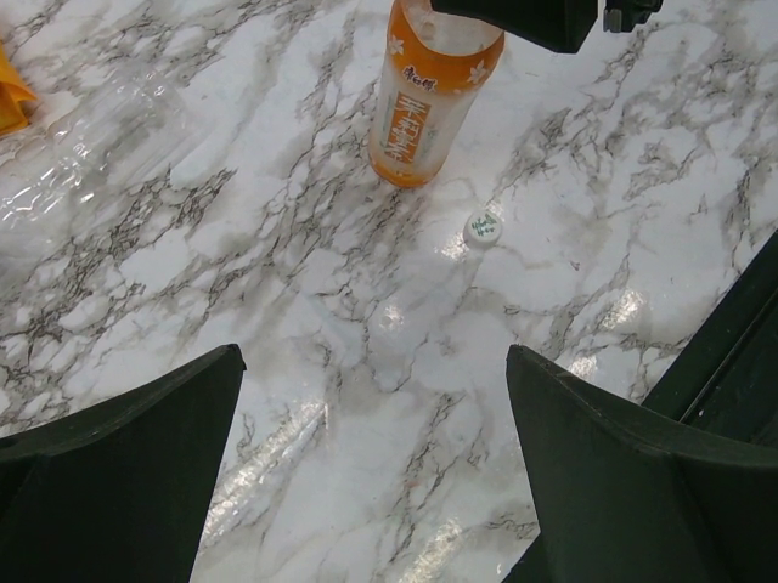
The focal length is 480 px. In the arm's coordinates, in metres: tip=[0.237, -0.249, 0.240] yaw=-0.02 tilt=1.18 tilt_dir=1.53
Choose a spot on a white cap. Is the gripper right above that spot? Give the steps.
White cap: pixel (484, 225)
Where the gripper would land: (373, 409)
Offset right in the picture ≈ 0.090 m
Offset up in the picture ≈ 0.146 m
Picture right, in the arm's axes = (cos(yaw), sin(yaw)) = (cos(-0.02), sin(-0.02)) = (1.000, -0.020)
Picture up, in the arm's axes = (-sin(yaw), cos(yaw)) = (0.020, 1.000)
Move = offset right × picture right + offset up × picture up = 0.090 × (1.000, -0.020) + 0.146 × (0.020, 1.000) = (0.093, 0.144) m
Goal = tip + move = (0.237, -0.249) + (0.093, 0.144) = (0.330, -0.105) m
Distance to move = √(0.093² + 0.144²) = 0.171 m
Lined up (within 0.02 m)? 0.171 ≥ 0.02, so no
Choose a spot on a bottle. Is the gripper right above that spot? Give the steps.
Bottle: pixel (441, 57)
Where the gripper would land: (373, 409)
Offset right in the picture ≈ 0.035 m
Offset up in the picture ≈ 0.165 m
Picture right, in the arm's axes = (cos(yaw), sin(yaw)) = (cos(-0.02), sin(-0.02)) = (1.000, -0.020)
Picture up, in the arm's axes = (-sin(yaw), cos(yaw)) = (0.020, 1.000)
Move = offset right × picture right + offset up × picture up = 0.035 × (1.000, -0.020) + 0.165 × (0.020, 1.000) = (0.038, 0.164) m
Goal = tip + move = (0.237, -0.249) + (0.038, 0.164) = (0.275, -0.085) m
Distance to move = √(0.038² + 0.164²) = 0.168 m
Lined up (within 0.02 m)? 0.168 ≥ 0.02, so no
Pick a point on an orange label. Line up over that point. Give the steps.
Orange label: pixel (409, 118)
Where the gripper would land: (373, 409)
Offset right in the picture ≈ 0.021 m
Offset up in the picture ≈ 0.175 m
Picture right, in the arm's axes = (cos(yaw), sin(yaw)) = (cos(-0.02), sin(-0.02)) = (1.000, -0.020)
Picture up, in the arm's axes = (-sin(yaw), cos(yaw)) = (0.020, 1.000)
Move = offset right × picture right + offset up × picture up = 0.021 × (1.000, -0.020) + 0.175 × (0.020, 1.000) = (0.025, 0.175) m
Goal = tip + move = (0.237, -0.249) + (0.025, 0.175) = (0.262, -0.074) m
Distance to move = √(0.025² + 0.175²) = 0.177 m
Lined up to begin with (within 0.02 m)? 0.177 ≥ 0.02, so no
